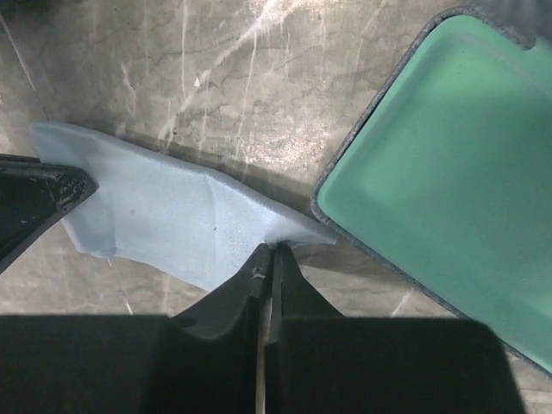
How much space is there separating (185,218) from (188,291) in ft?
0.16

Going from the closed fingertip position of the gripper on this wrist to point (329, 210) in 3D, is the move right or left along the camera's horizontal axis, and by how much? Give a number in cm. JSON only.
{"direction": "right", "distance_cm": 1.7}

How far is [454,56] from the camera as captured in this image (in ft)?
0.29

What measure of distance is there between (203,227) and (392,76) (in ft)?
0.33

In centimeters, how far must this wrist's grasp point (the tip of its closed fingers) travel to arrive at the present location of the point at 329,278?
2.5

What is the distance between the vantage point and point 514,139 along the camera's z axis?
97mm

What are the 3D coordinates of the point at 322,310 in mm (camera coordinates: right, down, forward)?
(10, 23, 82)

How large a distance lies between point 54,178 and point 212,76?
0.08 meters

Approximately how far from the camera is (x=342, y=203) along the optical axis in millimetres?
115

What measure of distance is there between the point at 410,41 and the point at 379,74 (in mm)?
11

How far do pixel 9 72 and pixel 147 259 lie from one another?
0.330ft

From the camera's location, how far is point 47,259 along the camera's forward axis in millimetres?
231

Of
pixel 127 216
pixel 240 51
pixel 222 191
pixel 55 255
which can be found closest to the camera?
pixel 240 51

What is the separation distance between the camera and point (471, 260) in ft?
0.39

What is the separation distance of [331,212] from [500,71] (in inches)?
2.27

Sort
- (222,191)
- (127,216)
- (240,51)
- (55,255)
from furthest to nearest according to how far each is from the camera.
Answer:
(55,255), (127,216), (222,191), (240,51)

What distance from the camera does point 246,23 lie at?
11.3 centimetres

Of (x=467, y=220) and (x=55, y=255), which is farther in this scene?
(x=55, y=255)

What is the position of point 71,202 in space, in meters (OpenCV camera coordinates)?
(-0.089, -0.002, 0.165)

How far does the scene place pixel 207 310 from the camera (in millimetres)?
81

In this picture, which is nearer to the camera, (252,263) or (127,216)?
(252,263)

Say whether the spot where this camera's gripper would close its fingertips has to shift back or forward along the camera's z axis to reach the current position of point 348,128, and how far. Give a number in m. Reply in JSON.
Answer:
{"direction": "back", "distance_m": 0.033}

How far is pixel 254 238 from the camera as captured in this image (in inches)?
5.81

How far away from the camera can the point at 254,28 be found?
11.3 cm

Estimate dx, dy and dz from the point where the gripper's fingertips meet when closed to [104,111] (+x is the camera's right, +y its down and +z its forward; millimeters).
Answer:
(-68, -57, 4)

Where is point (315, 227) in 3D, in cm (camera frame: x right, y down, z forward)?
(1.4, 0.7, 13.2)

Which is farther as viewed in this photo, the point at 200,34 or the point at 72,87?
the point at 72,87
